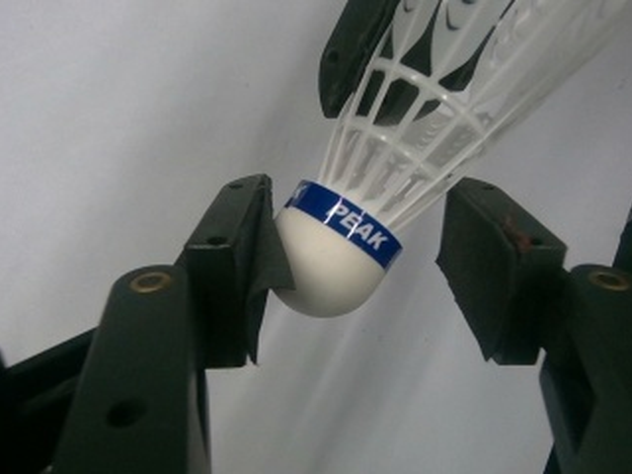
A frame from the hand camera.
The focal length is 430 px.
1. Any idea how far the shuttlecock near column 336, row 271 is from point column 253, row 119, in cm?
10.7 cm
2. Work out how far the shuttlecock near column 336, row 271 is from the camera's viewpoint. Measure in cm.
7.7 cm
3. For my depth test, please say which of point column 342, row 48 and point column 48, row 123 is the farther object.
point column 48, row 123
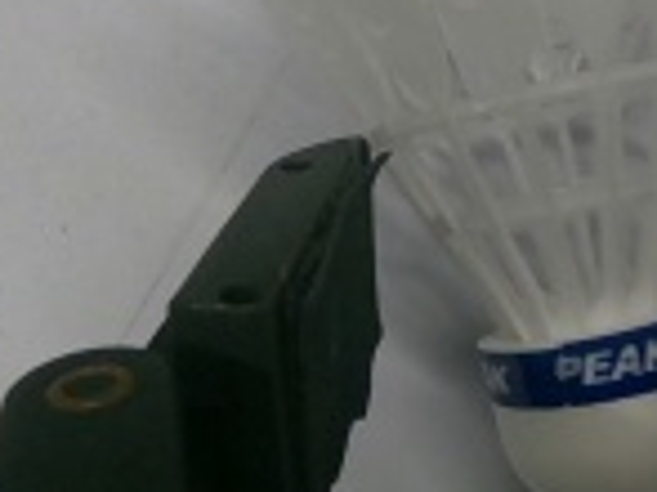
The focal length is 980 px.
4. Any idea how far the shuttlecock near column 583, row 145 is from point column 283, row 123, in cm?
5.8 cm
5. Work out how far point column 283, row 123 is from the camera's viewpoint. Measure in cm.
13.1 cm
6. For my depth test, please say which of the shuttlecock near column 583, row 145 and point column 82, row 248 is the farther object.
point column 82, row 248
